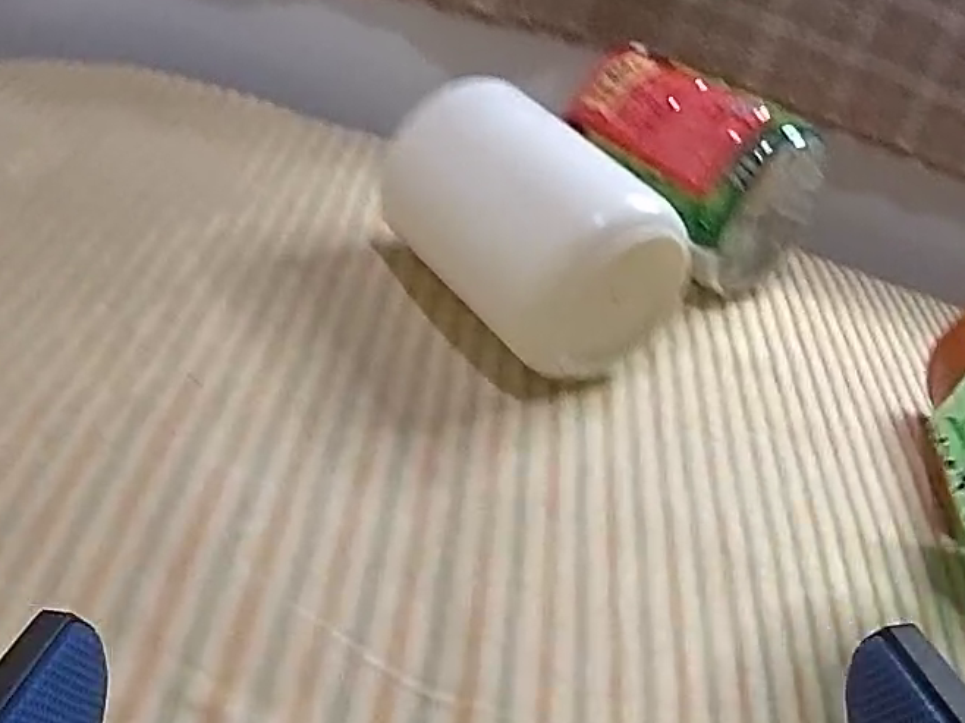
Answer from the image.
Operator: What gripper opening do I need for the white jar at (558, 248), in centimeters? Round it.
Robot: 7cm.
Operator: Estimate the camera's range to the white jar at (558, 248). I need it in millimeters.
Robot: 269mm.
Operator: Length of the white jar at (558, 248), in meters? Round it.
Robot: 0.11m.
